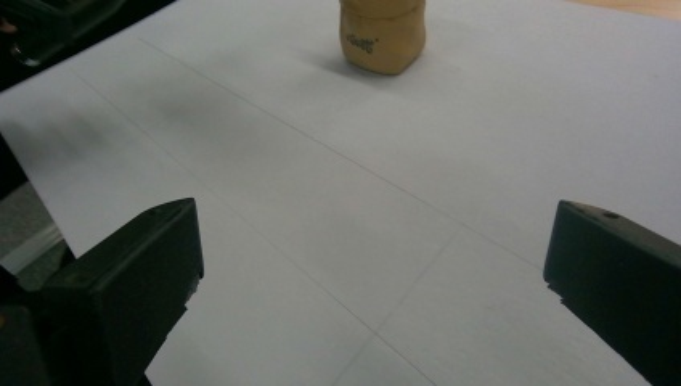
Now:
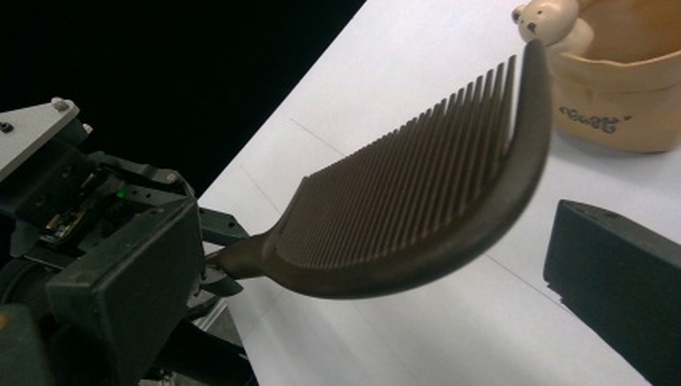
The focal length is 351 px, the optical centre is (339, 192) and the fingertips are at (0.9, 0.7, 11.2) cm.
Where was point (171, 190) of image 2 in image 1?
out of view
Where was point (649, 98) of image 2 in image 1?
[386, 25]
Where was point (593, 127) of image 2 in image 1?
[362, 49]
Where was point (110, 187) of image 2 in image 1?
out of view
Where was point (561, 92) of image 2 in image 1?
[346, 20]
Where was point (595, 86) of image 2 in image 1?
[362, 12]
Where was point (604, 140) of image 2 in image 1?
[368, 61]
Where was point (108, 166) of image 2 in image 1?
out of view
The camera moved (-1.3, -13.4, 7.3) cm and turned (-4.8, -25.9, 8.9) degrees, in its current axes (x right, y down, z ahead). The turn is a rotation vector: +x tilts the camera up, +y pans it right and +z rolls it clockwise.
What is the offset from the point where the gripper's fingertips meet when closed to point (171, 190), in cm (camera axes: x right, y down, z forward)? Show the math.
Match in image 1: out of view, so can't triangulate
Depth by eye ≈ 20.3 cm
Right of the camera = (x − centre x) × depth ÷ focal length = (171 − 339) × 20.3 ÷ 351 = -9.7 cm
Down from the camera = (y − centre y) × depth ÷ focal length = (190 − 192) × 20.3 ÷ 351 = -0.1 cm
From the fingertips = (right, down, depth) − fingertips = (-9.7, -0.1, 20.3) − (0.9, 0.7, 11.2) = (-10.6, -0.8, 9.1) cm
Between the fingers? no
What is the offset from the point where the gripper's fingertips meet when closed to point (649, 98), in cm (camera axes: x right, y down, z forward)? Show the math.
Match in image 1: (386, 25)
Lens distortion: small
Corrected for the turn = (386, 25) rotated by (4.8, 25.9, -8.9) degrees = (540, -67)
Disparity in y = -67 − 98 = -165 px
Pixels from centre = -67 − 192 = -259 px
Depth = (focal length × move down − pixels from centre × move ahead) ÷ disparity = (351 × (-13.4) − (-259) × 7.3) ÷ (-165) = (-4703.4 − (-1890.7)) ÷ (-165) = -2812.7 ÷ (-165) = 17.0 cm
Right of the camera ≈ 15.2 cm
Down from the camera ≈ -4.6 cm
From the fingertips = (right, down, depth) − fingertips = (15.2, -4.6, 17.0) − (0.9, 0.7, 11.2) = (14.3, -5.3, 5.8) cm
Between the fingers? no
